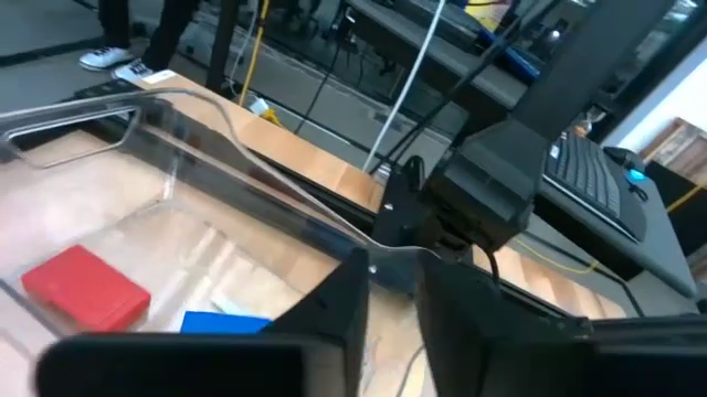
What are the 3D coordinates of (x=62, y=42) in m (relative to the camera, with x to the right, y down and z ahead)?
(-1.507, -0.820, 1.812)

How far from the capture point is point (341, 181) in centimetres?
45.1

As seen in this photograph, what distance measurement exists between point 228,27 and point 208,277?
1.787 metres

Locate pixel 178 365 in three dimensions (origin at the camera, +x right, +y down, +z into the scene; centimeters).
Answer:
(-1.8, 1.6, 3.6)

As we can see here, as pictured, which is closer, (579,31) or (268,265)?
(579,31)

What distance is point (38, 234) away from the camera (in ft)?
0.820

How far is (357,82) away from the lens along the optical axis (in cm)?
284.8

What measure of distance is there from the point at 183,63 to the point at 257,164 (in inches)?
81.17

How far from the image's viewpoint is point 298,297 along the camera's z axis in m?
0.305

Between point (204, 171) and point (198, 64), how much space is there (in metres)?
2.085

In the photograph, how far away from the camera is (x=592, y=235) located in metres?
0.562

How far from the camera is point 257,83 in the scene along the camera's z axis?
2.269m

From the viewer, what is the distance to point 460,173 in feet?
0.940

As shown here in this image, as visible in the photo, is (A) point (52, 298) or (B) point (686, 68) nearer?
(A) point (52, 298)

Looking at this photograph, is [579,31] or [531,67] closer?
[579,31]

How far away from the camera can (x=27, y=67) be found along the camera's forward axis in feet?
5.136

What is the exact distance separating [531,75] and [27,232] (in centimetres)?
80.7

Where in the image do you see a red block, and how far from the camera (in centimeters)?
(85, 289), 22.3 centimeters
